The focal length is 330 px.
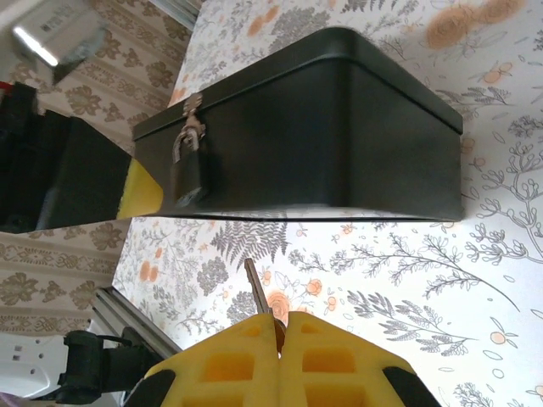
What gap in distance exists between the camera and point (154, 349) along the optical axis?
52.7cm

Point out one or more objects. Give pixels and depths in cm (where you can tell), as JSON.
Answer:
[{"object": "thin dark key", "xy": [256, 290]}, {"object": "box", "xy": [339, 144], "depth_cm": 14.8}, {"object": "padlock", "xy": [188, 174], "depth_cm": 20.9}]

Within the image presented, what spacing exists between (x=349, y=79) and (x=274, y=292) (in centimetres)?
28.5

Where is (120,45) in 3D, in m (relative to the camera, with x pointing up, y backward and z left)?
(0.372, -0.772, 0.362)

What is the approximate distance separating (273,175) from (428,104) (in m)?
0.119

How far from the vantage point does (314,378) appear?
61mm

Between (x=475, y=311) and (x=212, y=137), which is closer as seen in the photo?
(x=212, y=137)

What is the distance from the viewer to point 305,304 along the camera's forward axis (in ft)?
1.147

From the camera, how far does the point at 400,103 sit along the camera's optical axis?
186 mm

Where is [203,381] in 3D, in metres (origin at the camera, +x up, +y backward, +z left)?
(-0.033, -0.062, 0.013)

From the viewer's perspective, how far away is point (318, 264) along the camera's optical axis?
0.351m

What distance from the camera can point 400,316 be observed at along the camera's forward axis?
0.908 feet

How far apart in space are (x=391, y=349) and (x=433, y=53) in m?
0.280

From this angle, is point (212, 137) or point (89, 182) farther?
point (212, 137)

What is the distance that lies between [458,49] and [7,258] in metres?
0.837

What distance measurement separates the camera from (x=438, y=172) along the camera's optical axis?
0.225m

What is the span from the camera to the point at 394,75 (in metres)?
0.180

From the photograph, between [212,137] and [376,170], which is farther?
[212,137]
